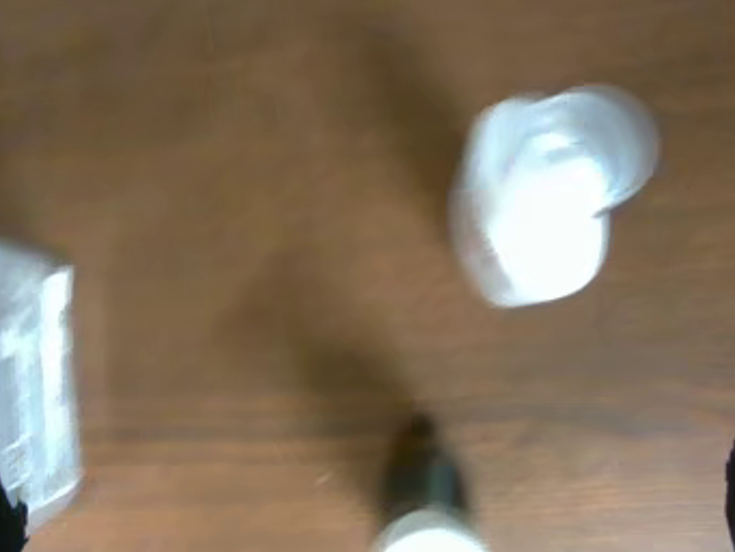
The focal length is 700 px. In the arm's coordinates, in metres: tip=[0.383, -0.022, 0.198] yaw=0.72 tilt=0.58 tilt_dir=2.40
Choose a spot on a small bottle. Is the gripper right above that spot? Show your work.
Small bottle: at (561, 158)
Going straight down, the gripper lands at: (373, 385)
Offset right in the image ≈ 0.050 m
Offset up in the image ≈ 0.064 m
Image right, in the arm's axes = (cos(yaw), sin(yaw)) = (cos(0.72), sin(0.72)) = (0.752, 0.659)
Image up, in the arm's axes = (-sin(yaw), cos(yaw)) = (-0.659, 0.752)
Move = offset right * image right + offset up * image up = 0.050 * (0.752, 0.659) + 0.064 * (-0.659, 0.752) = (-0.005, 0.081) m
Target = tip + move = (0.383, -0.022) + (-0.005, 0.081) = (0.378, 0.059) m
Length of the move = sqrt((-0.005)^2 + 0.081^2) = 0.081 m
Lined up (within 0.02 m)? 0.081 >= 0.02, so no
